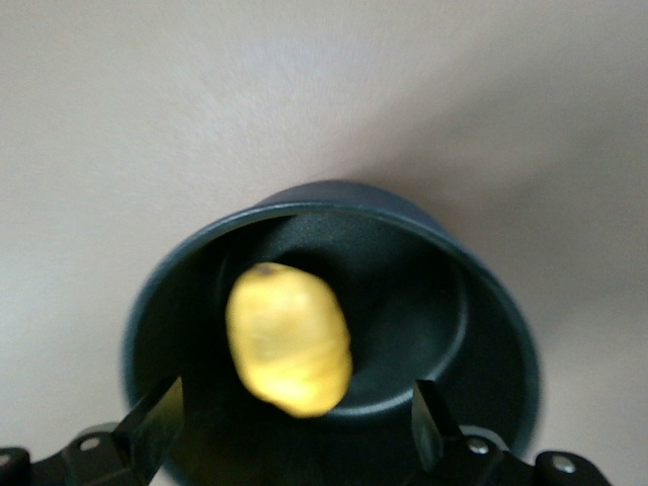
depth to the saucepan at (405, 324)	23.0 centimeters
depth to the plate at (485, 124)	not visible
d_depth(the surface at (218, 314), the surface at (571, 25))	5.1 centimeters
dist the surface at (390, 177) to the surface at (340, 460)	16.3 centimeters
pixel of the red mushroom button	not visible
